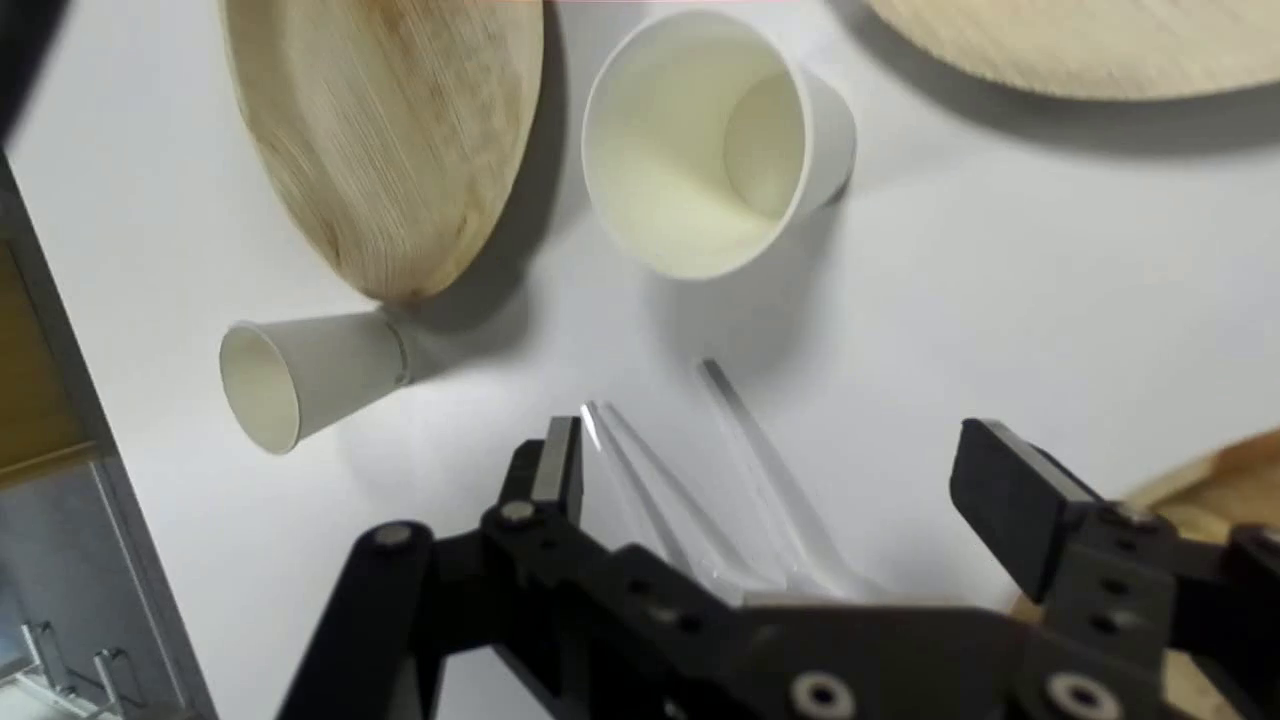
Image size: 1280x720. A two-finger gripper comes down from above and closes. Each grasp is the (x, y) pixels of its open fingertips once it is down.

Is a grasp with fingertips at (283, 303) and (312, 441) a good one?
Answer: Yes

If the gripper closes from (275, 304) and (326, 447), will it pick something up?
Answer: Yes

